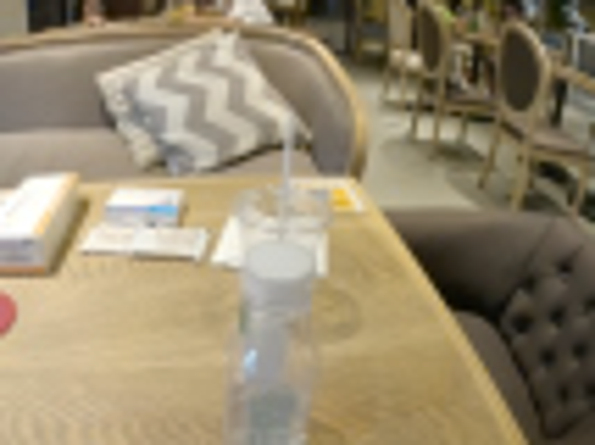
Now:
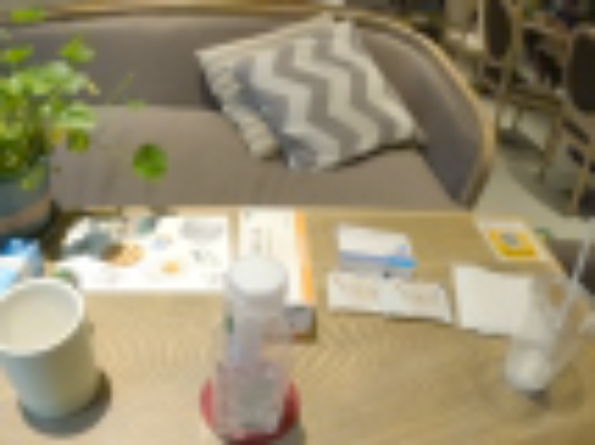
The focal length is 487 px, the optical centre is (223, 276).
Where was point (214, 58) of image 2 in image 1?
[110, 80]
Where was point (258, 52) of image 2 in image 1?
[147, 70]
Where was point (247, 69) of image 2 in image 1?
[134, 86]
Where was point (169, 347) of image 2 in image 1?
out of view
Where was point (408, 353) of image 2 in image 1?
[139, 283]
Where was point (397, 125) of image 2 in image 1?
[275, 124]
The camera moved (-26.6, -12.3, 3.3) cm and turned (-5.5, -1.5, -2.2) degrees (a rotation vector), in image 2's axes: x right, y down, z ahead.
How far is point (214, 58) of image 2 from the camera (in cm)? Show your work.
Same point in image 1: (110, 80)
Lens distortion: too large to triangulate
Estimated depth ≈ 132.0 cm
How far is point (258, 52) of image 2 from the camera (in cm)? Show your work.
Same point in image 1: (147, 70)
Lens distortion: too large to triangulate
Estimated depth ≈ 124.9 cm
